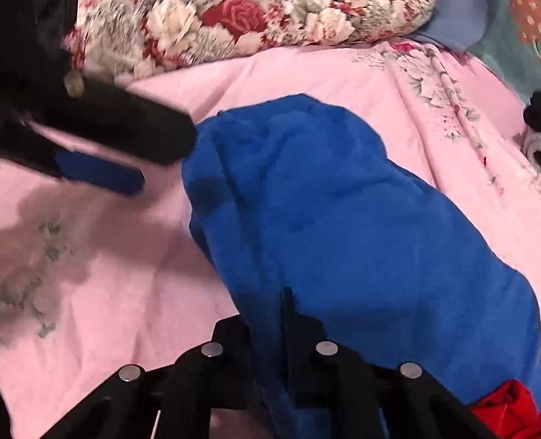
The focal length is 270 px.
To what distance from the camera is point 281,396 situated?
8.3cm

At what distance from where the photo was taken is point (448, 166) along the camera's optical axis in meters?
0.23

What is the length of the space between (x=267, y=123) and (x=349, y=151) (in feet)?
0.16

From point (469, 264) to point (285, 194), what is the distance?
0.12 meters

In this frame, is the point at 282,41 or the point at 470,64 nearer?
the point at 282,41

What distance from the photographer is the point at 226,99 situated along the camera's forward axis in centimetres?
24.6

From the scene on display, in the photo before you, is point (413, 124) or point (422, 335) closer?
point (422, 335)

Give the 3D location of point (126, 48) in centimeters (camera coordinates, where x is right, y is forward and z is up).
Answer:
(-14.4, 20.6, 17.3)

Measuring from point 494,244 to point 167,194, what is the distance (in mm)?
261

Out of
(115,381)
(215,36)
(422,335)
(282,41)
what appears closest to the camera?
(115,381)

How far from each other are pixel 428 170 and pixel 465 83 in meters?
0.29

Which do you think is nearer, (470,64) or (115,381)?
(115,381)

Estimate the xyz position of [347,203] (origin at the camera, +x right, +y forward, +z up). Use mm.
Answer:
(39, 135, 8)

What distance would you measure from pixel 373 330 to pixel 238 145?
114mm

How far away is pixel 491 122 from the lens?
0.29m

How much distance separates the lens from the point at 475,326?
0.11m

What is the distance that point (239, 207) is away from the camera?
0.12m

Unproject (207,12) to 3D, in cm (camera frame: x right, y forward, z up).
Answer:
(-6.7, 22.3, 22.1)

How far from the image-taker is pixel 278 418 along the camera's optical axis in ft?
0.27

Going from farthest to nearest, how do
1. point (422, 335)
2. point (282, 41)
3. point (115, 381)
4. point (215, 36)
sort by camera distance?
point (282, 41)
point (215, 36)
point (422, 335)
point (115, 381)

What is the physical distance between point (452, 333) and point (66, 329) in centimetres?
20.3

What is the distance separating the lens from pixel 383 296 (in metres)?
0.12

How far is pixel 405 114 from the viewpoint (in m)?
0.26
